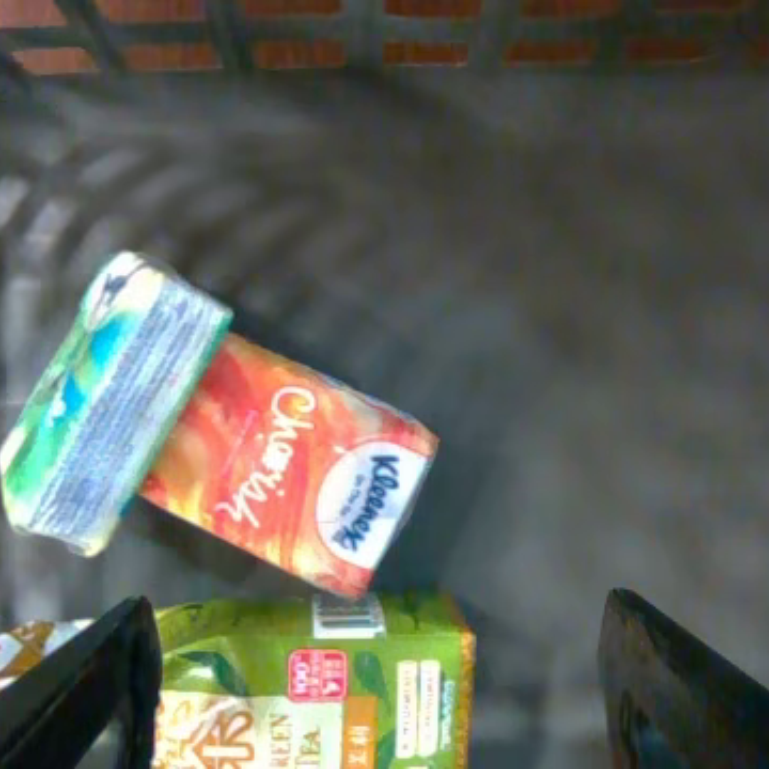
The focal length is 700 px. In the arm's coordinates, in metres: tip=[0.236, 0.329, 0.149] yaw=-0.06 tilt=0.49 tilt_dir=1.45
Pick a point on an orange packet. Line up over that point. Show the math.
Orange packet: at (293, 460)
Where the gripper would land: (369, 516)
Gap right in the image: about -0.021 m
Gap up in the image: about 0.016 m
Image right, in the arm's axes = (cos(yaw), sin(yaw)) = (cos(-0.06), sin(-0.06)) = (0.998, -0.060)
Image up, in the arm's axes = (-sin(yaw), cos(yaw)) = (0.060, 0.998)
Move = gap right * image right + gap up * image up = -0.021 * (0.998, -0.060) + 0.016 * (0.060, 0.998) = (-0.020, 0.017) m
Goal = tip + move = (0.236, 0.329) + (-0.020, 0.017) = (0.216, 0.346) m
Distance to move = sqrt((-0.020)^2 + 0.017^2) = 0.026 m
Lined up before moving (within 0.02 m)? 0.026 >= 0.02, so no
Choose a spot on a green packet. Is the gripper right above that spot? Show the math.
Green packet: at (323, 682)
Where the gripper would land: (369, 516)
Gap right in the image: about -0.011 m
Gap up in the image: about -0.039 m
Image right, in the arm's axes = (cos(yaw), sin(yaw)) = (cos(-0.06), sin(-0.06)) = (0.998, -0.060)
Image up, in the arm's axes = (-sin(yaw), cos(yaw)) = (0.060, 0.998)
Move = gap right * image right + gap up * image up = -0.011 * (0.998, -0.060) + (-0.039) * (0.060, 0.998) = (-0.013, -0.038) m
Goal = tip + move = (0.236, 0.329) + (-0.013, -0.038) = (0.223, 0.291) m
Distance to move = sqrt((-0.013)^2 + (-0.038)^2) = 0.040 m
Lined up (within 0.02 m)? 0.040 >= 0.02, so no
